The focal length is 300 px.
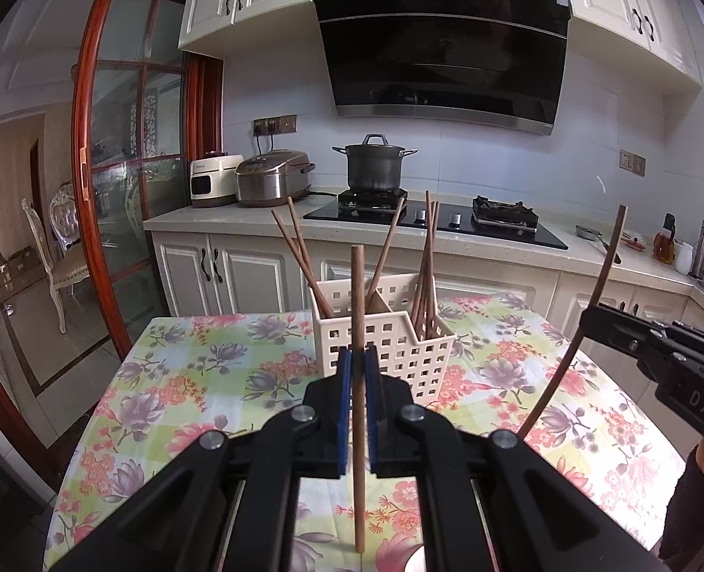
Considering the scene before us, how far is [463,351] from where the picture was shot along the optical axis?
0.451 m

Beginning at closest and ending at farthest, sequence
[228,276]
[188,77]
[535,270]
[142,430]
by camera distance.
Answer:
[142,430], [535,270], [228,276], [188,77]

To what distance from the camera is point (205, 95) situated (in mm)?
1265

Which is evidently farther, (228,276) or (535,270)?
(228,276)

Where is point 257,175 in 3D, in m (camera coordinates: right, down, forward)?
(-0.356, -0.415, 1.019)

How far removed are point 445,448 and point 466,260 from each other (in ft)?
2.398

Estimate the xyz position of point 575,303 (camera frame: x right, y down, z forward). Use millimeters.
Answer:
(645, 53, 676)

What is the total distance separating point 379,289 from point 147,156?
1452 millimetres

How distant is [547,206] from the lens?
1084 millimetres

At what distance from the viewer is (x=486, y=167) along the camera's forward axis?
1109 millimetres

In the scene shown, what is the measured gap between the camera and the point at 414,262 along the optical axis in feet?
2.565

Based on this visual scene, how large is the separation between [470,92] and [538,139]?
1.258 feet

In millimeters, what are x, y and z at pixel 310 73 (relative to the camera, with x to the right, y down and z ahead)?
(-207, -1019, 1142)

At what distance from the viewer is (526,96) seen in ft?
2.625

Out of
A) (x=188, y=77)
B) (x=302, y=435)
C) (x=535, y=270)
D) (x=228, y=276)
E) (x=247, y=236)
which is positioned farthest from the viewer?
(x=188, y=77)

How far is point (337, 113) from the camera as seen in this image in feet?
3.931

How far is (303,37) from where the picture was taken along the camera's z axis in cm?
104.1

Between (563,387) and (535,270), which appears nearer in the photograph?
(563,387)

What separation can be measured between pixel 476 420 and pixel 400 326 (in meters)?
0.174

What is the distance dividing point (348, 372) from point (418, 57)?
3.777ft

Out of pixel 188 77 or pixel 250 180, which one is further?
pixel 188 77

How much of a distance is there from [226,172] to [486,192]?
3.729 feet

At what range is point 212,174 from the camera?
1105mm
